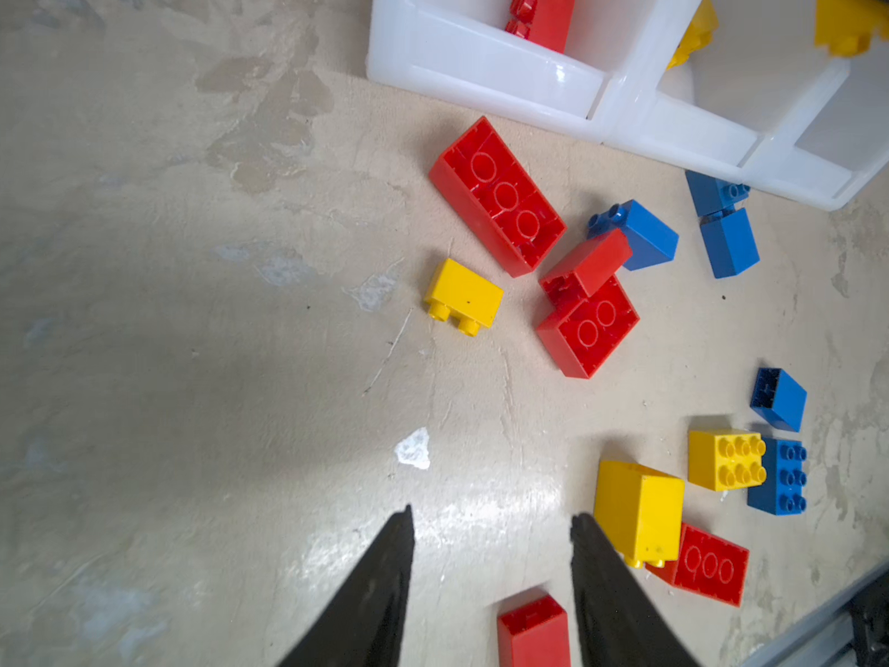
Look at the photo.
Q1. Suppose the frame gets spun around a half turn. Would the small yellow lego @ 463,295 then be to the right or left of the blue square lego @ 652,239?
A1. right

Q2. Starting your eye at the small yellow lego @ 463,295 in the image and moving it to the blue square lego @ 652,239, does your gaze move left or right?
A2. right

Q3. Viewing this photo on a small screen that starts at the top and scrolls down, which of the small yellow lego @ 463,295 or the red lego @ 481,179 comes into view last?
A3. the small yellow lego

